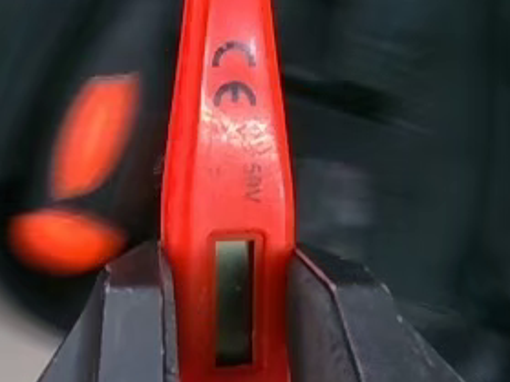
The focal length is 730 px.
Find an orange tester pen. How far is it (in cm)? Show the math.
Pixel: (220, 183)
Endpoints: (161, 213), (293, 213)
Size in pixels = 293 − 161 = 132 px
Real size ≈ 1.7 cm
Distance from the camera = focal length × real size / size in pixels = 730 × 1.7 / 132 = 9.4 cm
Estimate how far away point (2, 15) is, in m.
0.170
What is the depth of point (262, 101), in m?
0.094
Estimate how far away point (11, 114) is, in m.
0.165
